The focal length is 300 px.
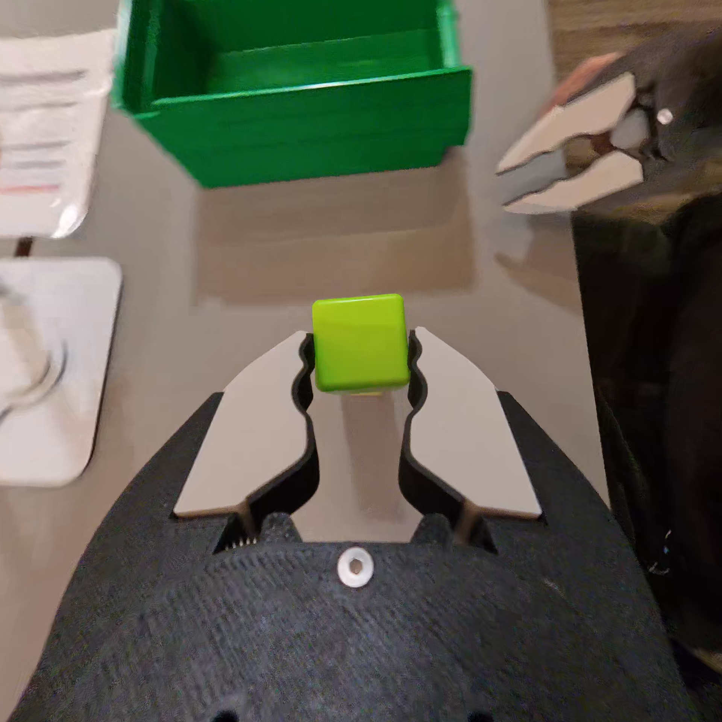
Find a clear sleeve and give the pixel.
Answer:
(43,129)

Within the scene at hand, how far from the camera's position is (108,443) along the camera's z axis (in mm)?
293

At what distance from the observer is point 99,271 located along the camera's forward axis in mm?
324

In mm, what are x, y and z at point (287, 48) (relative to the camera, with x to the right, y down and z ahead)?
(-88, -375, 364)

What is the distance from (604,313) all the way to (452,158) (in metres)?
0.237

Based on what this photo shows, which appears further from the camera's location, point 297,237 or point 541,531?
point 297,237

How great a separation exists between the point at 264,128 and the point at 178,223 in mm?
145

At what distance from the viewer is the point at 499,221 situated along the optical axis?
309mm

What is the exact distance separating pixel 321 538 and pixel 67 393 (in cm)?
28.7

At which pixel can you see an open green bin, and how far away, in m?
(308,129), 0.268 m

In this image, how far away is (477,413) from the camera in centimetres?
8.6

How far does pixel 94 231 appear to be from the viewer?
0.338 m

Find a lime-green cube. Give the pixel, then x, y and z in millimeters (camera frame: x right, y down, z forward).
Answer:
(359, 343), at (-1, -8, 131)

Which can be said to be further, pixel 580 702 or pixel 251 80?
pixel 251 80

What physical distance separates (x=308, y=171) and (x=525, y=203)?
0.707 feet

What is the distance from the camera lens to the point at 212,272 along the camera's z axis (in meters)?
0.319

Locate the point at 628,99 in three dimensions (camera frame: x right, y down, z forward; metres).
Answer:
(0.185, -0.181, 0.209)

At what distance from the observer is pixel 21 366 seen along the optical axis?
0.983ft

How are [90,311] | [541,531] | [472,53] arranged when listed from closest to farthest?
[541,531]
[90,311]
[472,53]

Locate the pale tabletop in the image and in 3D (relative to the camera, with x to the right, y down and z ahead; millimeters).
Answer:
(164, 296), at (-206, -67, 318)

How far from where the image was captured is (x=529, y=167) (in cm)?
31.7
